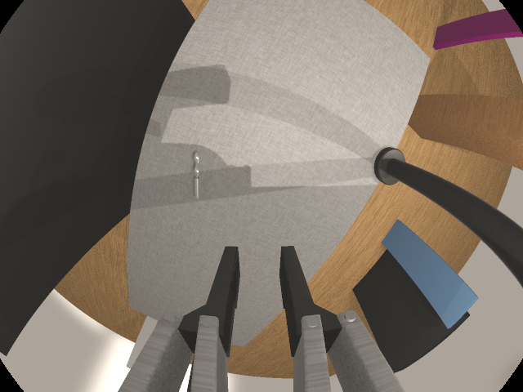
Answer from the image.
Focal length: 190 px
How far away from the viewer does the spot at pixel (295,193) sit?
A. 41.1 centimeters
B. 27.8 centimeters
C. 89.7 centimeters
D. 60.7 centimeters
A.
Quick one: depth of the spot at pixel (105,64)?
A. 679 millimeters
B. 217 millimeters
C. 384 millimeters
C.
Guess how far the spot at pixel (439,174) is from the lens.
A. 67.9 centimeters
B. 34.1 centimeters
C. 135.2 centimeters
C.
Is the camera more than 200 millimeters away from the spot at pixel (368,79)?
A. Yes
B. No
A.
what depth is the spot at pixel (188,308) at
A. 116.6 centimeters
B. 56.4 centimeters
B.
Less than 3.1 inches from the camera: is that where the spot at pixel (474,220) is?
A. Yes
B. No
B.
